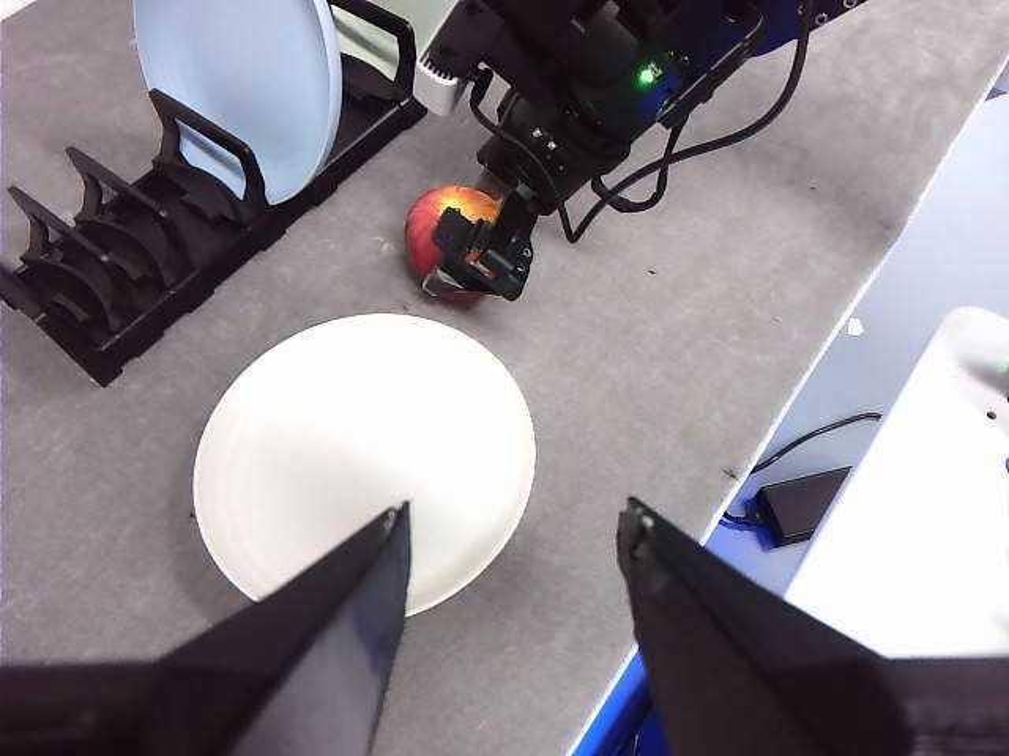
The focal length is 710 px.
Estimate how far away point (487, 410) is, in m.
0.45
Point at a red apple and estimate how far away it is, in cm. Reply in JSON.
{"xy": [423, 233], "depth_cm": 47.0}
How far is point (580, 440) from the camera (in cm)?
46.2
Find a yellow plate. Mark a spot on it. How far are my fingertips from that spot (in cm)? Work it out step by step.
Where the fingertips would meet: at (515, 523), depth ≈ 13.3 cm
Yellow plate: at (364, 457), depth ≈ 44.8 cm
Forward = object depth − fingertip depth = 44.8 − 13.3 = 31.5 cm
Right of the fingertips ≈ -9.4 cm
Down from the fingertips ≈ 2.2 cm
Distance = √(forward² + right² + down²) = √(31.5² + (-9.4)² + 2.2²) = 32.9 cm
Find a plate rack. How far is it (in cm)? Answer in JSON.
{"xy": [144, 268], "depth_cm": 49.5}
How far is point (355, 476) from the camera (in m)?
0.44
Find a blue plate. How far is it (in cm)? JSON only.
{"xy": [238, 81], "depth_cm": 51.1}
